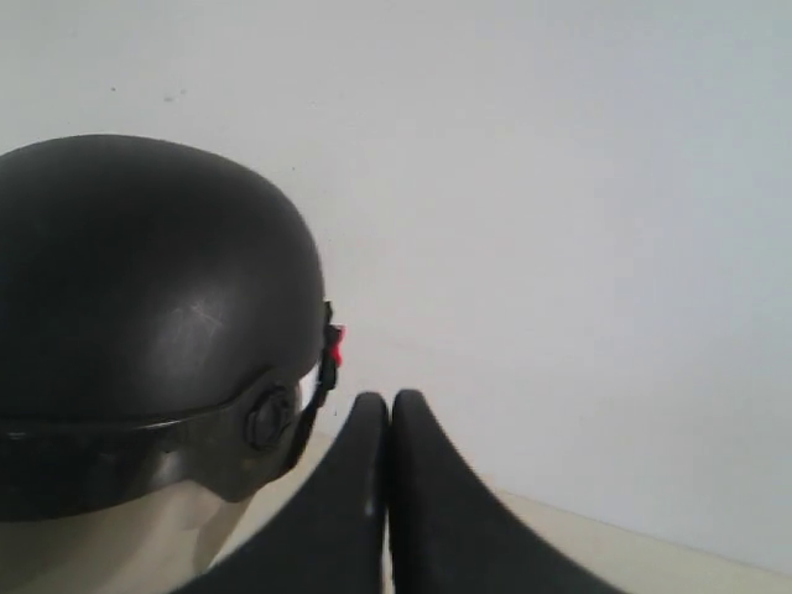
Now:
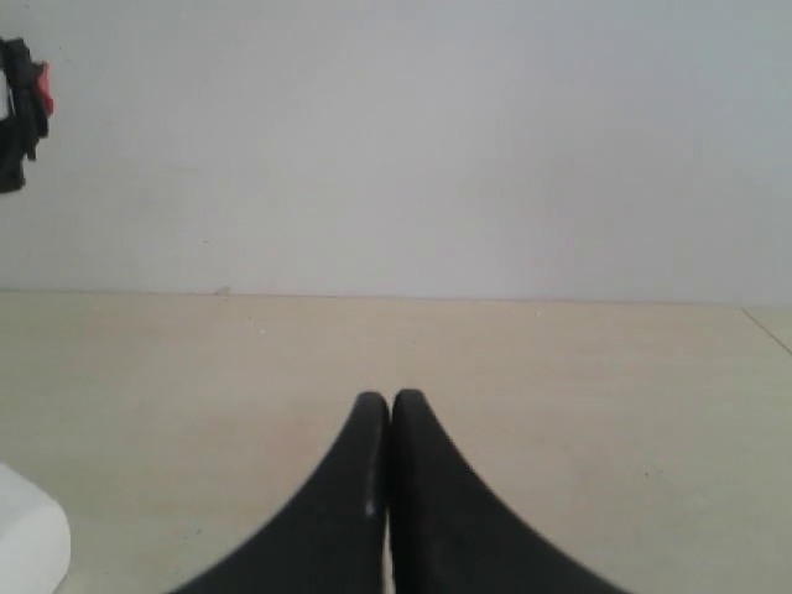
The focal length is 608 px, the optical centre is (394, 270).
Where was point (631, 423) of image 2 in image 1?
out of view
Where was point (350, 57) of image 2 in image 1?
[556, 286]
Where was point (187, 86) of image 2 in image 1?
[411, 283]
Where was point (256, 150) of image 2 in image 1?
[456, 344]
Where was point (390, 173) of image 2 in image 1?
[574, 390]
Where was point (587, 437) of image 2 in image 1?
out of view
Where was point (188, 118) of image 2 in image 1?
[406, 308]
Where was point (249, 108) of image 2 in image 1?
[458, 310]
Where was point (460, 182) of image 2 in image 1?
[644, 414]
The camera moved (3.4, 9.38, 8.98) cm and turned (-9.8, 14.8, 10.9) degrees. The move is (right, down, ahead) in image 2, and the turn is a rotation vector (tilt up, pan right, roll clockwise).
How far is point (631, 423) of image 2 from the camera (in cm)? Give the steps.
Match in image 1: out of view, so can't triangulate
Estimated depth: about 48.5 cm
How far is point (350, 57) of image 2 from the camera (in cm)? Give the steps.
Match in image 1: (556, 286)
Lens distortion: small
With the camera's turn undone = (556, 286) rotated by (9.8, -14.8, -10.9) degrees = (387, 167)
Shift in y = 167 - 57 = 110 px
Pixels from centre = 167 - 270 = -103 px
Depth = (focal length * move down - pixels from centre * move ahead) / shift = (608 * 9.38 - (-103) * 8.98) / 110 = (5703.04 - (-924.94)) / 110 = 6627.98 / 110 = 60.3 cm
